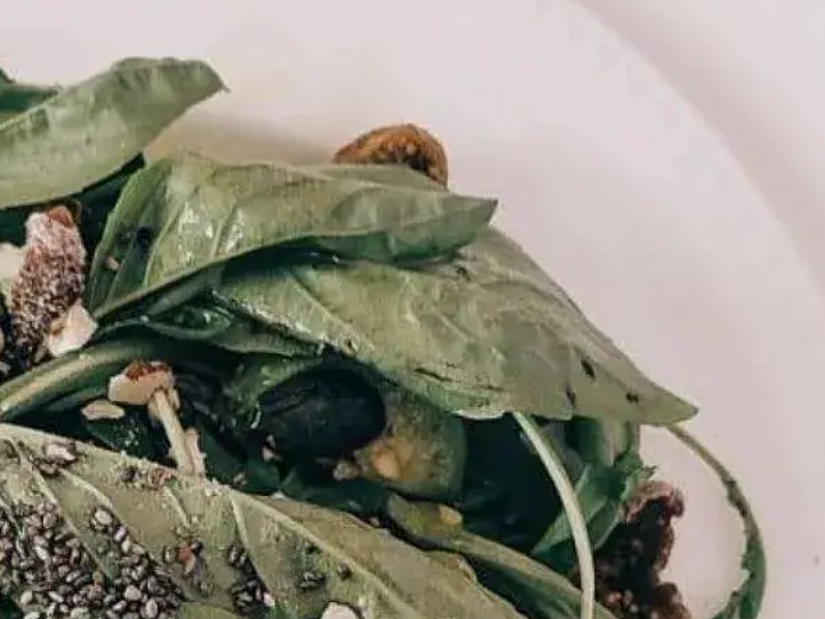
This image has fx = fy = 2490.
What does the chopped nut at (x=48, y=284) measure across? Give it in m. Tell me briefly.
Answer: The chopped nut at (x=48, y=284): about 0.009 m.
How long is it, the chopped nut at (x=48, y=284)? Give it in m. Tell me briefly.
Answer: Around 0.020 m long.
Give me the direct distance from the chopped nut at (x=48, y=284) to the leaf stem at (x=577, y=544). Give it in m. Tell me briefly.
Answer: 0.077 m
